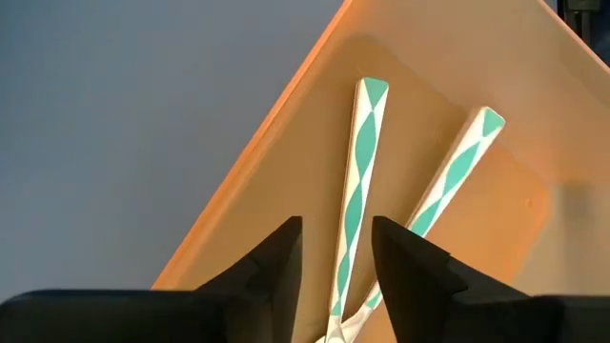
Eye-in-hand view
**Question:** depth from camera for the spot at (189, 169)
[1] 14.3 cm
[2] 6.7 cm
**Answer:** 1

**Question:** Depth of the spot at (197, 250) from the viewer?
[1] 5.7 cm
[2] 9.1 cm
[3] 22.9 cm
[4] 14.4 cm
**Answer:** 4

**Question:** please estimate depth for the spot at (264, 191)
[1] 14.9 cm
[2] 26.6 cm
**Answer:** 1

**Question:** Give the range difference of the spot at (368, 312) relative to the spot at (68, 99).
[1] 6.0 cm
[2] 3.0 cm
**Answer:** 2

**Question:** Give me the depth of the spot at (67, 157).
[1] 13.1 cm
[2] 26.5 cm
[3] 6.5 cm
[4] 3.2 cm
**Answer:** 1

**Question:** What's the straight distance from the spot at (197, 250) over to the spot at (264, 191)?
[1] 4.1 cm
[2] 2.7 cm
**Answer:** 1

**Question:** How far is the spot at (374, 323) from me, looking through this camera?
[1] 9.2 cm
[2] 16.1 cm
**Answer:** 2

